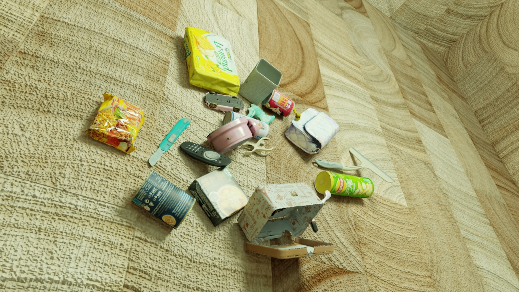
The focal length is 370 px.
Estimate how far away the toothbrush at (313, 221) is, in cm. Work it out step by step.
Edge pixels: (328, 190), (312, 230)
Real size parallel to the image plane ≈ 12.0 cm
Apparent size = √((328 - 312)² + (230 - 190)²) = 43 px
Distance = focal length · real size / apparent size = 370 · 12.0 / 43 = 103.3 cm
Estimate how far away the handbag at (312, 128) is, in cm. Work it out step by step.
Edge pixels: (324, 112), (297, 146)
Real size parallel to the image plane ≈ 14.6 cm
Apparent size = √((324 - 297)² + (146 - 112)²) = 43 px
Distance = focal length · real size / apparent size = 370 · 14.6 / 43 = 125.6 cm
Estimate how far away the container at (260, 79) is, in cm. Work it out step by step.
Edge pixels: (273, 66), (247, 100)
Real size parallel to the image plane ≈ 13.9 cm
Apparent size = √((273 - 247)² + (100 - 66)²) = 43 px
Distance = focal length · real size / apparent size = 370 · 13.9 / 43 = 119.6 cm
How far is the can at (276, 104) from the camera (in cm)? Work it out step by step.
Edge pixels: (268, 96), (292, 111)
Real size parallel to the image plane ≈ 9.6 cm
Apparent size = √((292 - 268)² + (111 - 96)²) = 28 px
Distance = focal length · real size / apparent size = 370 · 9.6 / 28 = 126.9 cm
